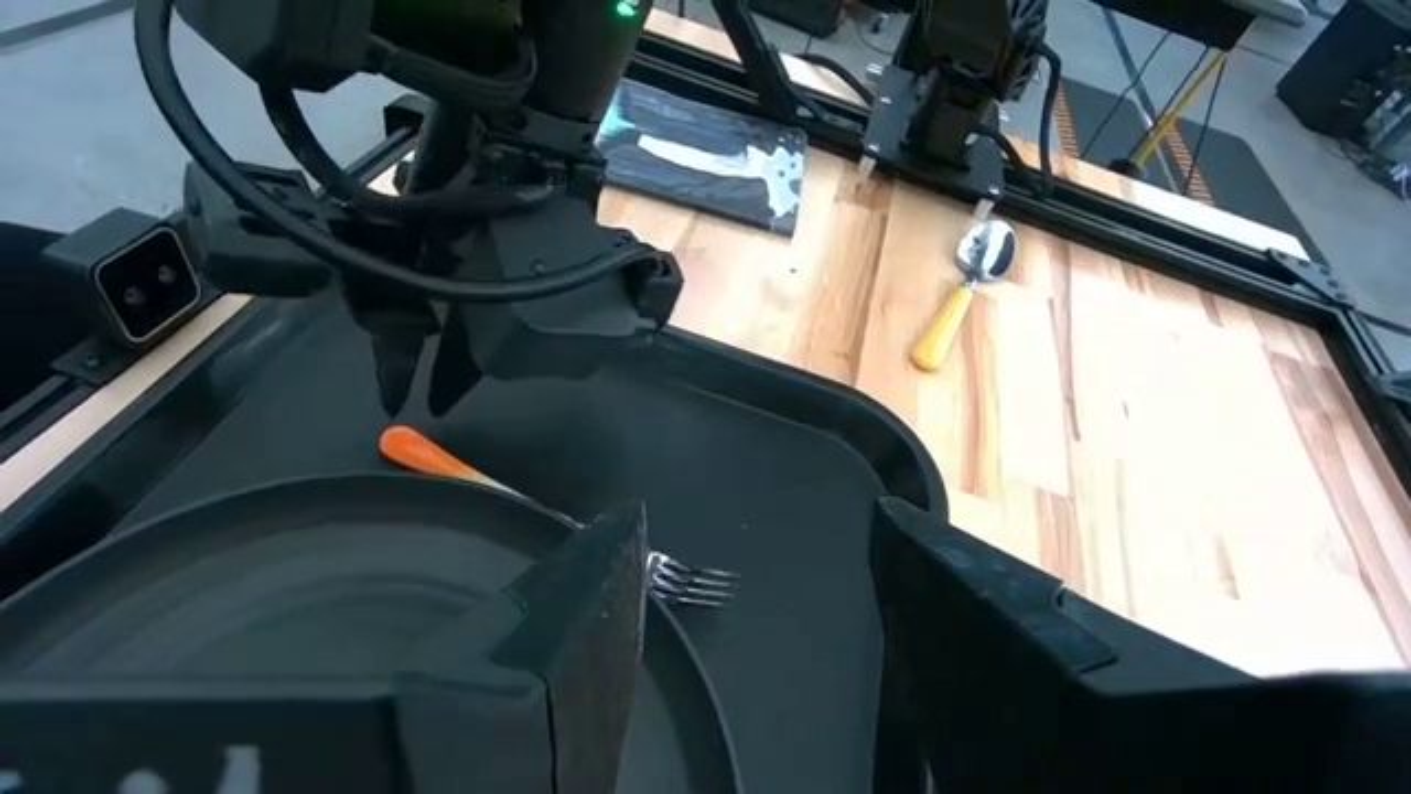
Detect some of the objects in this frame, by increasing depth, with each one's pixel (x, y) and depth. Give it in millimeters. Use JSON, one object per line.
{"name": "black plate", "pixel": [329, 576], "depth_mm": 263}
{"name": "fork with orange handle", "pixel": [677, 583], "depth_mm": 311}
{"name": "black tray", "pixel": [768, 473], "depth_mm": 366}
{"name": "spoon with yellow handle", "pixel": [986, 252], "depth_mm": 543}

